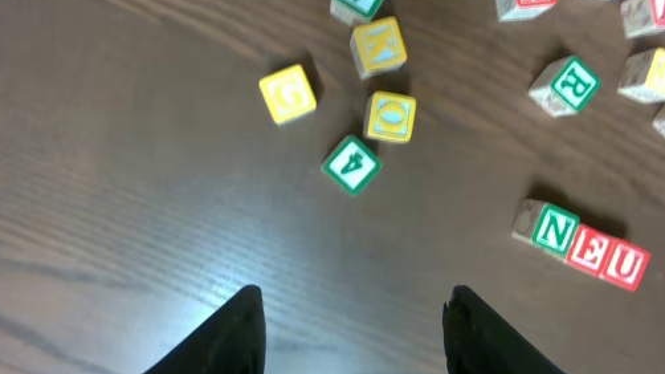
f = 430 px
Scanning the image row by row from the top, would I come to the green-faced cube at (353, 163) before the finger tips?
Yes.

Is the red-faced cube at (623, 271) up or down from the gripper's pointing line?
In the gripper's own frame, the vertical direction toward the red-faced cube at (623, 271) is down.

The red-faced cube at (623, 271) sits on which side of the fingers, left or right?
Pretty sure it's right.

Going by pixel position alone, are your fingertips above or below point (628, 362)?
The fingertips appear above point (628, 362) in the photo.

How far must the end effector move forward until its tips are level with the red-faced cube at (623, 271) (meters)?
About 0.170 meters, forward only.

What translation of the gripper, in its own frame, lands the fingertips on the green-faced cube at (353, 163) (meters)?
Move the gripper 0.001 meters right, 0.057 meters down and 0.186 meters forward.

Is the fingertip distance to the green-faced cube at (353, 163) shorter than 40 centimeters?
yes

